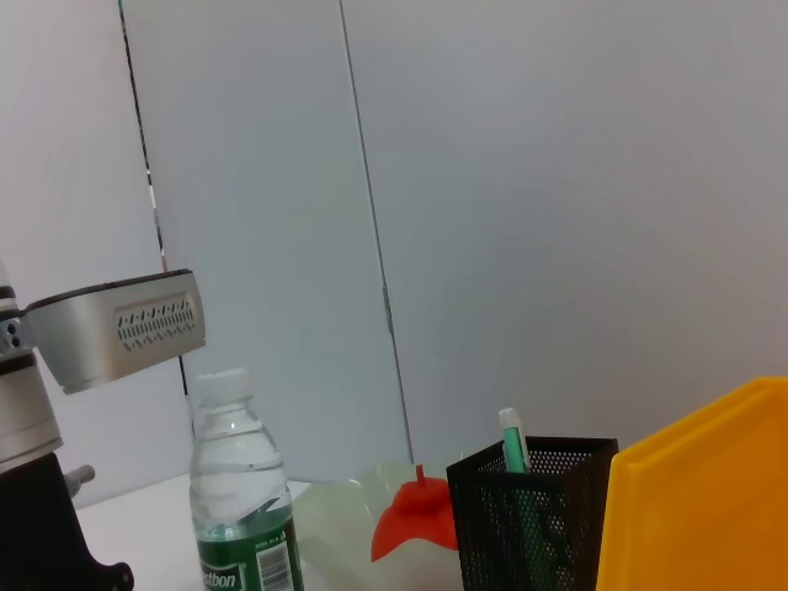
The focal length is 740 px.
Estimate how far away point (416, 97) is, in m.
0.677
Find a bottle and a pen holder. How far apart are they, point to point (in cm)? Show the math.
Bottle: pixel (241, 507), depth ≈ 45.2 cm
Pen holder: pixel (530, 528), depth ≈ 39.2 cm
Gap across the image ≈ 16.3 cm
Depth gap = 45.2 − 39.2 = 6.0 cm
Straight-line distance = √(gap across the image² + depth gap²) = √(16.3² + 6.0²) = 17.4 cm
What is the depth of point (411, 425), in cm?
74.6
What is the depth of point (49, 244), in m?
0.918
